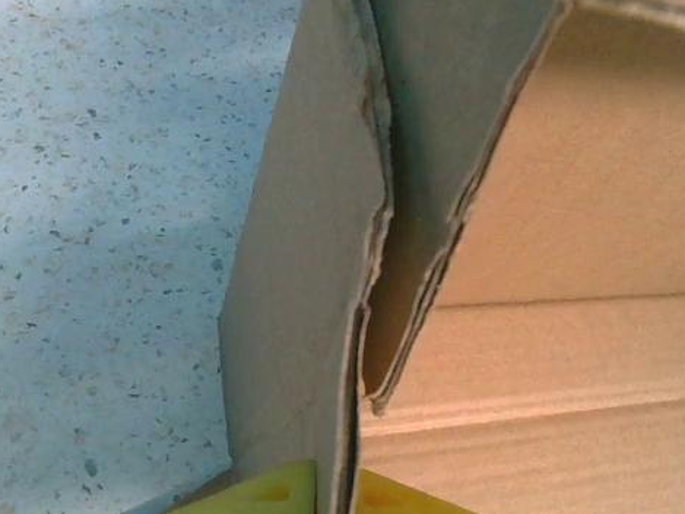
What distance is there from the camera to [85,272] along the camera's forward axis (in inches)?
8.01

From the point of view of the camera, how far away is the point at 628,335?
0.799ft

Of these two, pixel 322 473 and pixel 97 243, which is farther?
pixel 97 243

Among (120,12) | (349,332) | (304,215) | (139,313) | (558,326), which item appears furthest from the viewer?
(120,12)

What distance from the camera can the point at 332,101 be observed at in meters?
0.083

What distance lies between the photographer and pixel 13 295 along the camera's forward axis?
0.631ft

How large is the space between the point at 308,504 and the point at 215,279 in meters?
0.153

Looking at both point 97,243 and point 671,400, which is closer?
point 97,243

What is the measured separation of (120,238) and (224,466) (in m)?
0.093

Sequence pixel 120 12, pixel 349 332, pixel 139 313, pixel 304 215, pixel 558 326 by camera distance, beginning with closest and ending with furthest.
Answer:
1. pixel 349 332
2. pixel 304 215
3. pixel 139 313
4. pixel 558 326
5. pixel 120 12

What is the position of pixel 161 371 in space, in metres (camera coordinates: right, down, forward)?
(-0.064, 0.040, 0.196)

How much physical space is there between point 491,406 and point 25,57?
0.235m

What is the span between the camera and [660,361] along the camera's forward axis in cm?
24.4

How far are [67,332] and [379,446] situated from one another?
11.5cm

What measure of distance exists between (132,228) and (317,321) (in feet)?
0.497

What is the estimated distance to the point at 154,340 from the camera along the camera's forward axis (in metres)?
0.200

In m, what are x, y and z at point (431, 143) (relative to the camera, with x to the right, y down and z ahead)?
(0.010, -0.013, 0.066)

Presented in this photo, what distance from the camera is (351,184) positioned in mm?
75

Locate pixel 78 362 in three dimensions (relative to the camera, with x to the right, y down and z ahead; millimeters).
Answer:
(-91, 36, 189)

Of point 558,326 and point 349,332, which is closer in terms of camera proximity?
point 349,332

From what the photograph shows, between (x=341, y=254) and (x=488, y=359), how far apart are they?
0.157 metres

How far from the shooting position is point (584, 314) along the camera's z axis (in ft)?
0.786

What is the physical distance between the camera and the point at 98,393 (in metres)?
0.187
